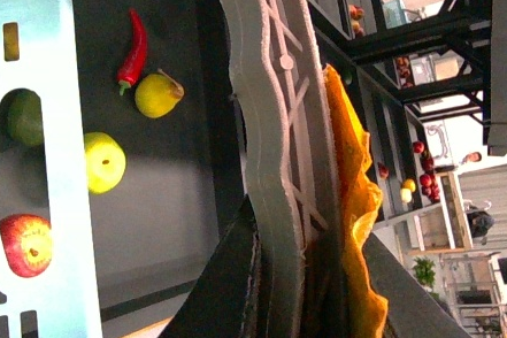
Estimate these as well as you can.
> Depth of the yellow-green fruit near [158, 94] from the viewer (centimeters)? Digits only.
72.5
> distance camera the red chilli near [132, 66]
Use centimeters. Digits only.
72.5
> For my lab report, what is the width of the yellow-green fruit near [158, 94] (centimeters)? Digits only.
6.6
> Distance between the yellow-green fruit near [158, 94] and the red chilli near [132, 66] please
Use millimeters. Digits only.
61
